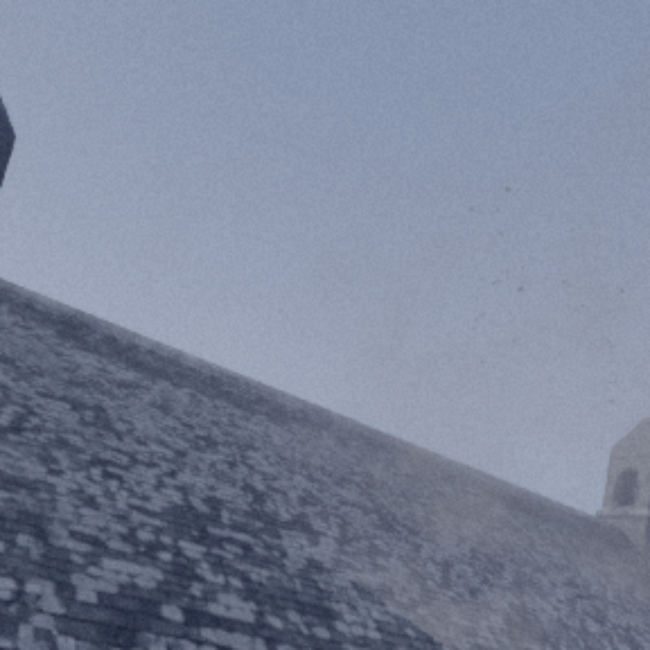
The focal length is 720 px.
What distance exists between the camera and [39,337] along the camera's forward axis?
14009 mm

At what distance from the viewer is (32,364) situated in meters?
12.9

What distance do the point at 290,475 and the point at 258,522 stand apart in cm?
237

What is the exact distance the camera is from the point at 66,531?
31.0 feet

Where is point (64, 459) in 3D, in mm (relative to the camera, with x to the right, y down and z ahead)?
(-4132, 2148, 10906)

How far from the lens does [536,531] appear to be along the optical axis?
65.0 feet

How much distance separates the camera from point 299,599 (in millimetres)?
11047

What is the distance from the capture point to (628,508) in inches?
979

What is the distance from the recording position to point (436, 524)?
54.4 feet

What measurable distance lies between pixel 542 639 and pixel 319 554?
5.70m

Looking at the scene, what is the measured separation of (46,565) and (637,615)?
16.4m

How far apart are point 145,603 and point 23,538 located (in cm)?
184

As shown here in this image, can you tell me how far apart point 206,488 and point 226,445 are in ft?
6.30

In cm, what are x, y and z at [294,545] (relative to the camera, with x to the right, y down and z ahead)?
(-54, 397, 1239)

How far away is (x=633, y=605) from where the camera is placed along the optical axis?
1920 cm

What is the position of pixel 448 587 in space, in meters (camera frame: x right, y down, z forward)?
(2.50, 5.40, 14.19)

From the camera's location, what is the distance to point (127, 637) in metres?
8.33
